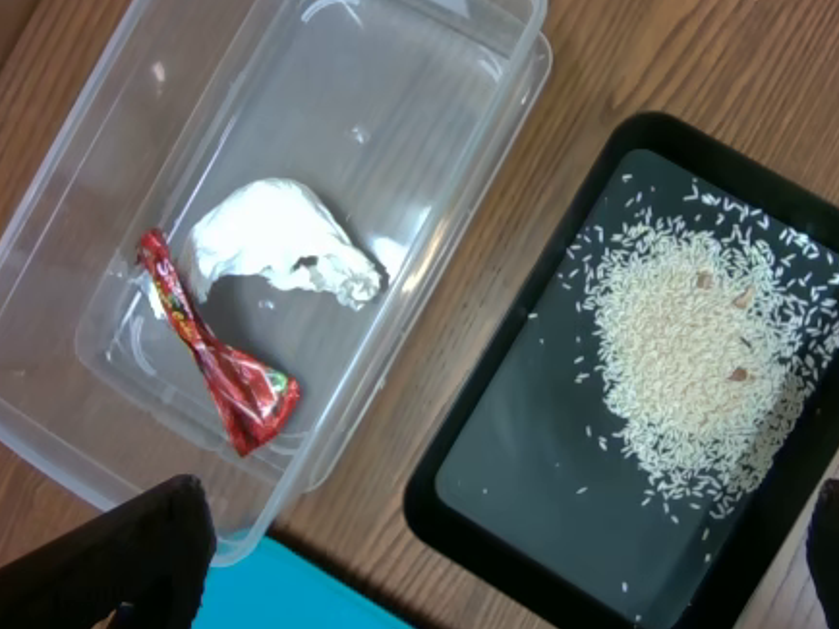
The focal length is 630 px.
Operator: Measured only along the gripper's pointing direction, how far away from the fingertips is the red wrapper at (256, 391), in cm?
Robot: Along the tool axis, the red wrapper at (256, 391) sits beyond the tool tip by 24.1 cm.
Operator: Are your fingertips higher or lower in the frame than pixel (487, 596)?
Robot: In the frame, the fingertips appear higher than pixel (487, 596).
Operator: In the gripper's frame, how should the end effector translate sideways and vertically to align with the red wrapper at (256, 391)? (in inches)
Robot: Aligning the claw with the red wrapper at (256, 391) in the tool frame takes 6.0 in left and 5.7 in down.
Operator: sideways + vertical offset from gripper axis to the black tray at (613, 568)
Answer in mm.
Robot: To line the gripper up with the black tray at (613, 568) in its own frame, it should move 62 mm right and 238 mm down.
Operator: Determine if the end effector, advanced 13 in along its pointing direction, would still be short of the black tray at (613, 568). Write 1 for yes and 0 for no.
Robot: 0
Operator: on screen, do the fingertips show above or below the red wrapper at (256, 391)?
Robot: In the photo, the fingertips are below the red wrapper at (256, 391).
